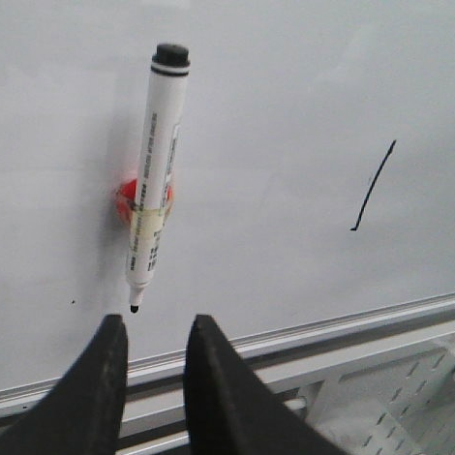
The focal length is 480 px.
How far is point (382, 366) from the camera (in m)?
0.471
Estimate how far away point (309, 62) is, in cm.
23.2
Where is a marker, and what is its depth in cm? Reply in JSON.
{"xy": [169, 62], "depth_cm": 17.9}
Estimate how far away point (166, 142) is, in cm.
19.8
